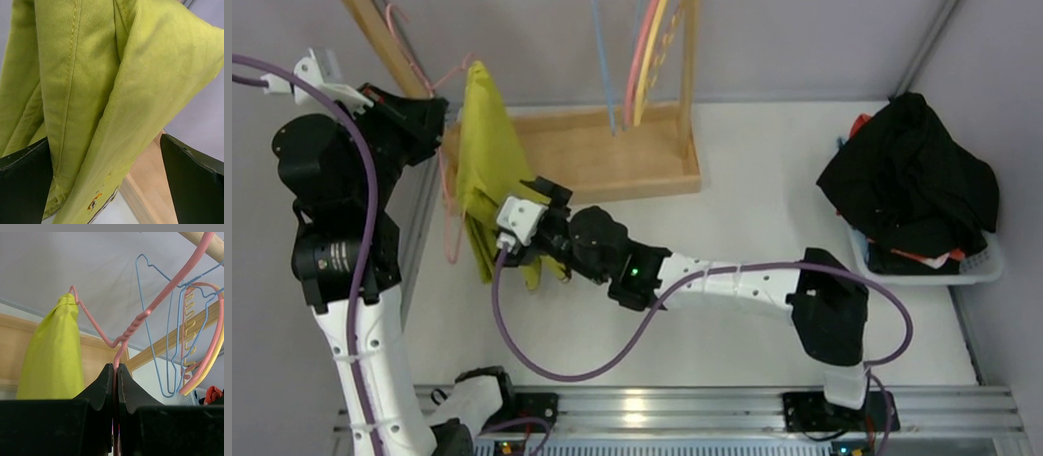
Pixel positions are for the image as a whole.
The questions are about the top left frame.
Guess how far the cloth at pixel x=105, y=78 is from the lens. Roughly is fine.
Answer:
4 in
